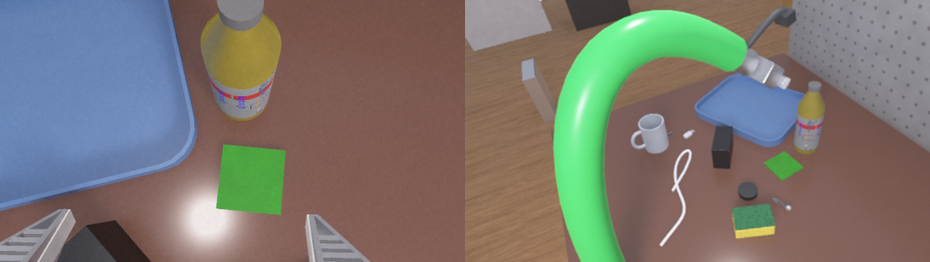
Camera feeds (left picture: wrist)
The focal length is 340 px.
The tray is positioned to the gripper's left.
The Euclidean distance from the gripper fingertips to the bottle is 15cm.
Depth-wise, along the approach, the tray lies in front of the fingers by 28cm.
